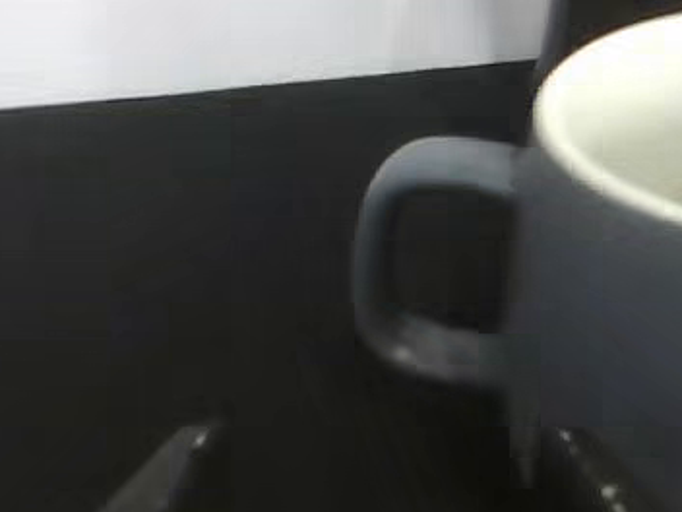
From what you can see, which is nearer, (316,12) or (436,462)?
(436,462)

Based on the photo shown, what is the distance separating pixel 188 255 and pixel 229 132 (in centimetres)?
7.8

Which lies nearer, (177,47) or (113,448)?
(113,448)

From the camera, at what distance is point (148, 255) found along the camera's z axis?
288 millimetres

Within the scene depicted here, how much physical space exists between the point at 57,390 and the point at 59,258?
0.061m

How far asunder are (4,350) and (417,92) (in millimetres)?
180

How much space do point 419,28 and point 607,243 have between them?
0.242 metres

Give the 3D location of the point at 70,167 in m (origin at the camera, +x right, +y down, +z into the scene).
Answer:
(-0.096, -0.031, 0.340)

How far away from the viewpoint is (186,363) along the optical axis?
24.6 centimetres

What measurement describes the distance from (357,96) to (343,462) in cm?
18.5

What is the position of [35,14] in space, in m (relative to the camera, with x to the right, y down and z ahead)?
(-0.114, -0.090, 0.358)

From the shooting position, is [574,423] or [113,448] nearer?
[574,423]

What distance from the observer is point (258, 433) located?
0.223 m

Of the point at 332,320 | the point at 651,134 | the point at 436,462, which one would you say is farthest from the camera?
the point at 332,320

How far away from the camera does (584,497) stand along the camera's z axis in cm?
9.6

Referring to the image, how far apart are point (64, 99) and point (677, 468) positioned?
11.69 inches

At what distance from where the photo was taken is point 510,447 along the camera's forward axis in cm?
19.8

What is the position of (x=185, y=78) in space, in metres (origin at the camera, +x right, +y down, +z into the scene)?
(-0.061, -0.070, 0.374)

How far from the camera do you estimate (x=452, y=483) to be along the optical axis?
204mm

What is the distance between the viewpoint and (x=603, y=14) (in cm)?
25.9

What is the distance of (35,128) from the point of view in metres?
0.370

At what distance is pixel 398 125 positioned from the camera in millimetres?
341

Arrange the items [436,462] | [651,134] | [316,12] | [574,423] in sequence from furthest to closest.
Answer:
[316,12], [436,462], [651,134], [574,423]
